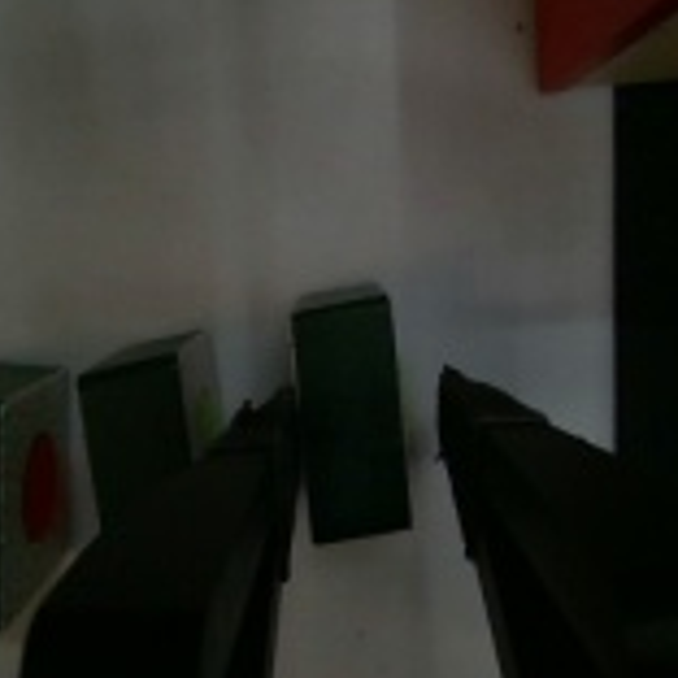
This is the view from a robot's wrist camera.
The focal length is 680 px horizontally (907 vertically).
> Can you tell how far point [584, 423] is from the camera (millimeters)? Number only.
172
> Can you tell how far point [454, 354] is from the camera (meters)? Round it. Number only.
0.17
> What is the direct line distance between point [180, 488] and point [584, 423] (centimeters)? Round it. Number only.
11
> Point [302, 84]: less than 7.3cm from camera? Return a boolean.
False
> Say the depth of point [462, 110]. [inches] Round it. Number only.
6
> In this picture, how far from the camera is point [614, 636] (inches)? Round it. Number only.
3
